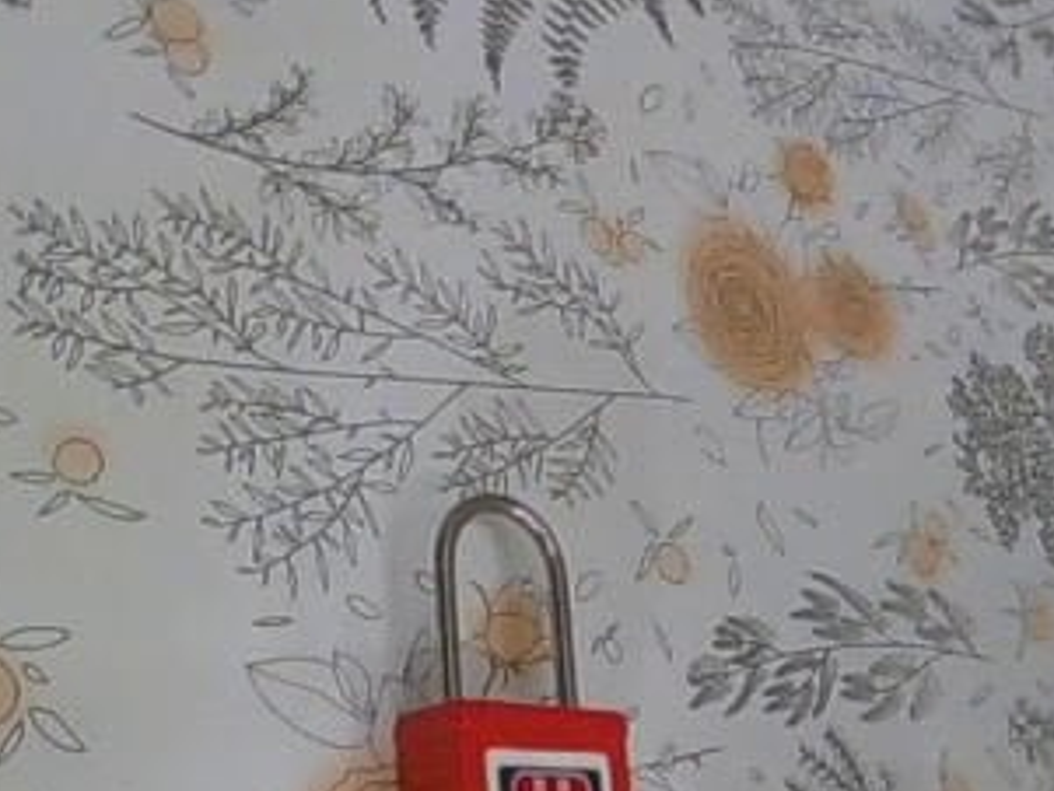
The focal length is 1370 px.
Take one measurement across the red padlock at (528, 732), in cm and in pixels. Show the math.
Actual size ≈ 4.2 cm
Edges: (396, 737), (624, 730)
Size in the image = √((624 - 396)² + (737 - 730)²) = 228 px
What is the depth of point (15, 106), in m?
0.237
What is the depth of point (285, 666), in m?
0.236
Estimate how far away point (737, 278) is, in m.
0.337
